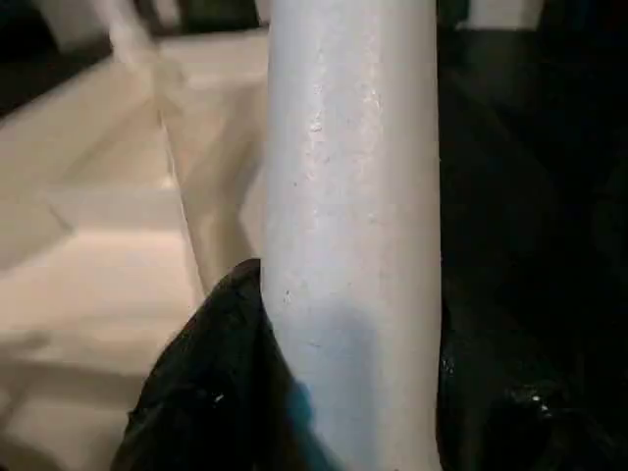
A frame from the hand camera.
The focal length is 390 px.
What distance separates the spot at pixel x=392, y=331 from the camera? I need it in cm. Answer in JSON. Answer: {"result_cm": 7.4}
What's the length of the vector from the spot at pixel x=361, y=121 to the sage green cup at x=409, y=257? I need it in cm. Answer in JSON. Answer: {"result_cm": null}
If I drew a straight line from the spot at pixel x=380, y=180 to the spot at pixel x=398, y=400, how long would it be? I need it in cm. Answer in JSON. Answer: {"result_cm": 4.3}
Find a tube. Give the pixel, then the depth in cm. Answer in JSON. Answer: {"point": [353, 195], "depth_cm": 7.6}
